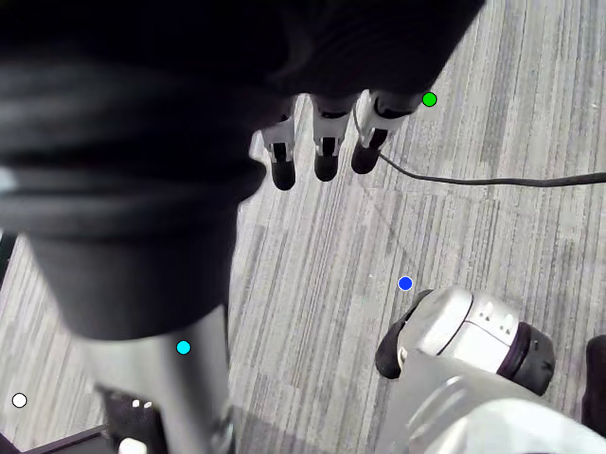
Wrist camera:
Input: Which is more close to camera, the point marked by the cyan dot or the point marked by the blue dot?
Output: The point marked by the cyan dot
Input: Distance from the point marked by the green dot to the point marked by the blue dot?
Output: 399 millimeters
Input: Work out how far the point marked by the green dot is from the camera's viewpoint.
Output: 619 millimeters
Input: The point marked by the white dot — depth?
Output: 1055 millimeters
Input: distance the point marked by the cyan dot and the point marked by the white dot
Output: 1526 millimeters
